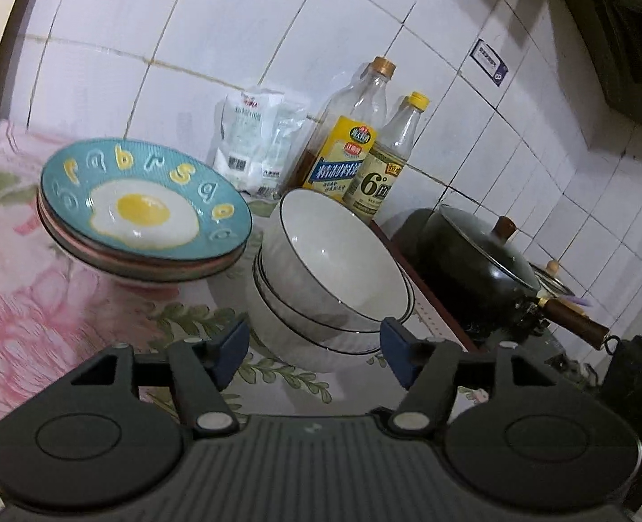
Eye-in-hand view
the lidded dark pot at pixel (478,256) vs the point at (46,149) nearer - the point at (46,149)
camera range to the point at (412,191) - 64 cm
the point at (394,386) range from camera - 28 cm
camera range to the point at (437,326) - 43 cm
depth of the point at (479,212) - 78 cm
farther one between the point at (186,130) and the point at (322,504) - the point at (186,130)
